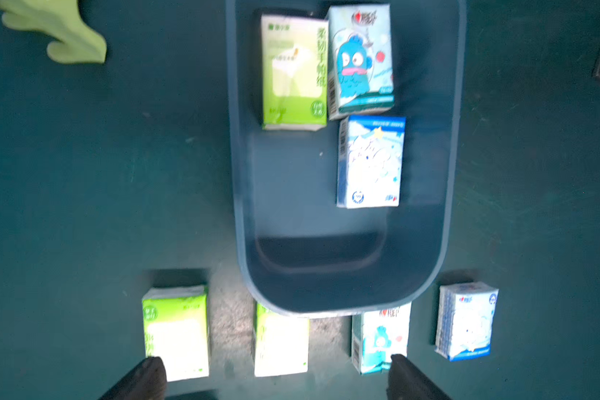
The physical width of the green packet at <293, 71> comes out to 50 mm.
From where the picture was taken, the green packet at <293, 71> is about 184 mm away.
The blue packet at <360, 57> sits 191 mm from the camera.
